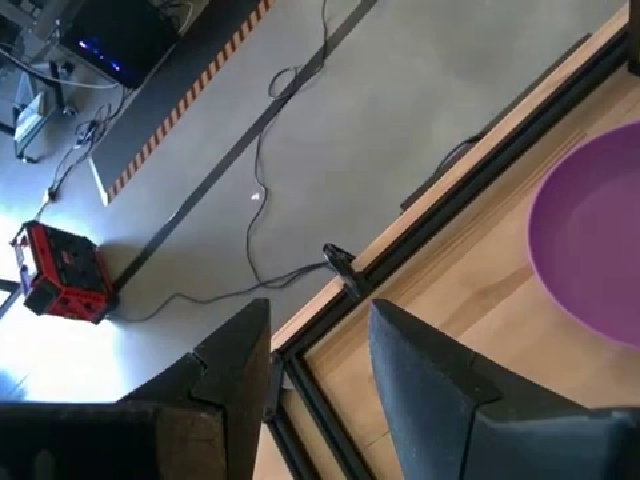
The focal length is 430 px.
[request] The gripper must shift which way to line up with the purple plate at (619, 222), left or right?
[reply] For the purple plate at (619, 222), it's right.
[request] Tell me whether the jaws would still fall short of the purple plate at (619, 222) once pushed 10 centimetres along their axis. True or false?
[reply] True
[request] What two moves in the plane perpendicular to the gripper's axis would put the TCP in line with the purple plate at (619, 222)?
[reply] Go 28.1 centimetres to the right and 5.5 centimetres down.
